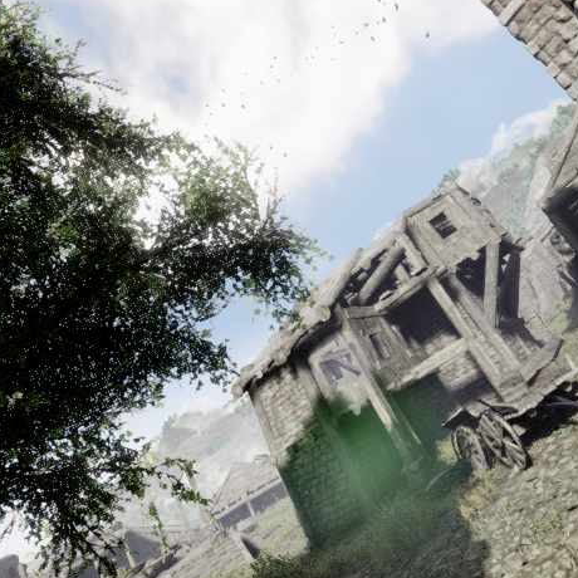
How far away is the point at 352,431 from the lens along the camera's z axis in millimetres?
13251

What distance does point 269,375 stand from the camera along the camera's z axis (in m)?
14.9

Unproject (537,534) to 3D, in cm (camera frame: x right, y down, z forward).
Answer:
(299, 297, 440)

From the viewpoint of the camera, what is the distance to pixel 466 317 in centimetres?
1481

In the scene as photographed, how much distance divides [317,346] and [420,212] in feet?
23.6

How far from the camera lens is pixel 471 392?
47.6 ft

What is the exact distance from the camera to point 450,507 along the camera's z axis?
23.7 feet

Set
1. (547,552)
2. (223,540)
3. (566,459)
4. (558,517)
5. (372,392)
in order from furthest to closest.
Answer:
(223,540)
(372,392)
(566,459)
(558,517)
(547,552)

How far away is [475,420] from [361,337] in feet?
17.2

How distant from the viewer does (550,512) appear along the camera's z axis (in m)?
4.76

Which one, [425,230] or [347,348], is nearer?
[347,348]

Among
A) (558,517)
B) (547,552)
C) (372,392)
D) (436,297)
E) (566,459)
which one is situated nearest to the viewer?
(547,552)

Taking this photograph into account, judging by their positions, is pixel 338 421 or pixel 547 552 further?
pixel 338 421

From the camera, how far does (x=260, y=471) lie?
147 ft

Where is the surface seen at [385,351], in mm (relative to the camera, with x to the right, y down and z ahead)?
(3411, 2220, 13680)

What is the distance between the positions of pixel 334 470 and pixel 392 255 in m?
7.64

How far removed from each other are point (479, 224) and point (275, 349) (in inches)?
350

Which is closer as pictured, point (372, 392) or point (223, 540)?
point (372, 392)

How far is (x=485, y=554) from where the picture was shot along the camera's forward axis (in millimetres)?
4892

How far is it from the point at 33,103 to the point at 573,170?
2272 centimetres

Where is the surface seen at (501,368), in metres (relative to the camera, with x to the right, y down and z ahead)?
(7.85, 2.97, 13.88)

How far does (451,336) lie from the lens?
49.5 feet

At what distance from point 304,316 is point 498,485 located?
9.69 metres
